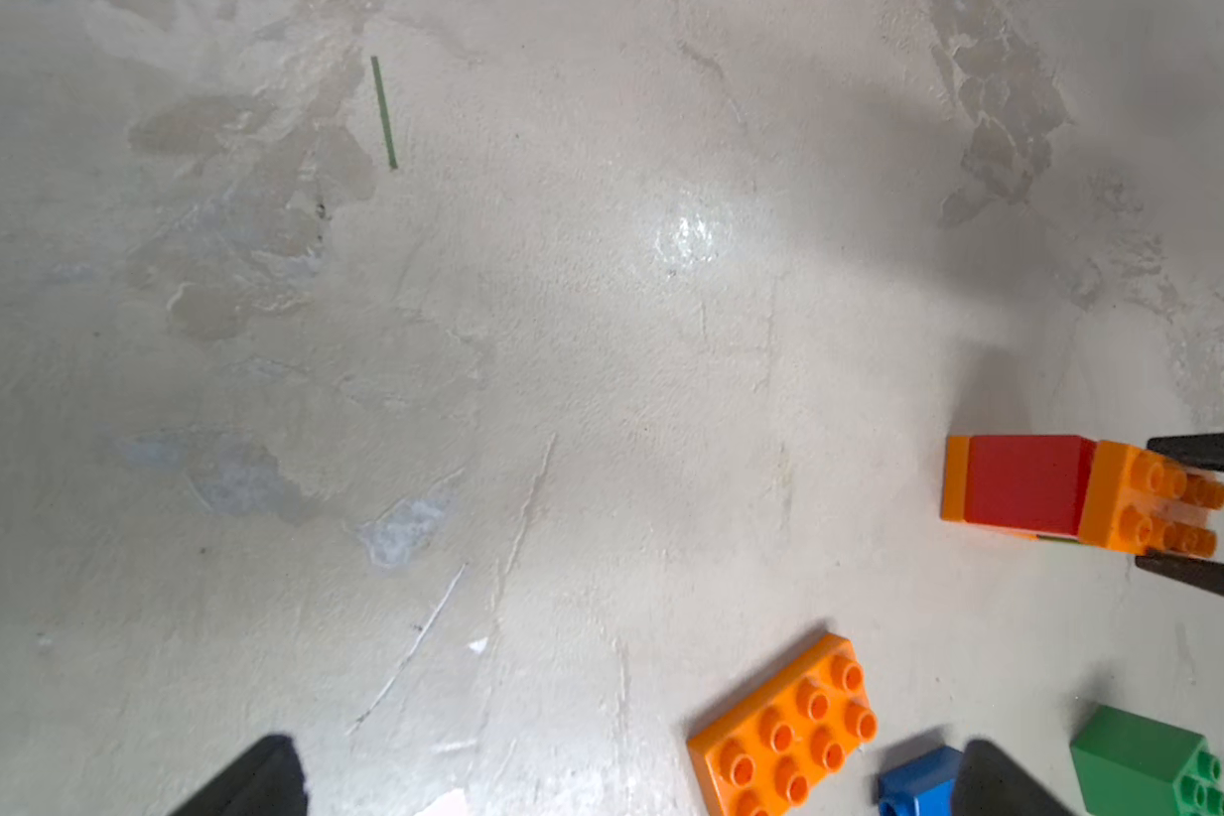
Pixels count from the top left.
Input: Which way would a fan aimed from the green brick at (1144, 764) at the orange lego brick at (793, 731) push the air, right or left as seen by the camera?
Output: left
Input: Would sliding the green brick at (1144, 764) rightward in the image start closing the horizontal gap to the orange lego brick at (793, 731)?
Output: no
